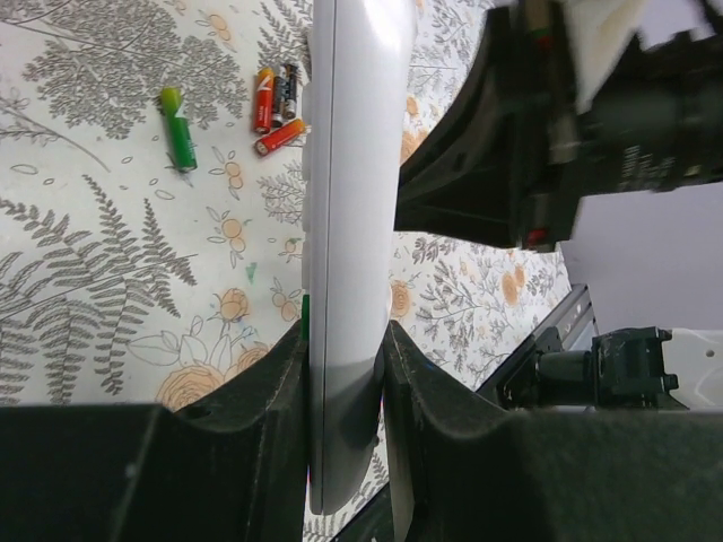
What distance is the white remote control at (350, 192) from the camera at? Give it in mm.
83 mm.
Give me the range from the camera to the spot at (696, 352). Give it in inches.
15.6 in.
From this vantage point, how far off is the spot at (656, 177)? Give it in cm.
17.6 cm.
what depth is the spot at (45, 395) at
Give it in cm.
17.5 cm.
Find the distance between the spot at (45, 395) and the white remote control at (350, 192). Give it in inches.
6.5 in.
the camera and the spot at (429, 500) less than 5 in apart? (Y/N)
Y.
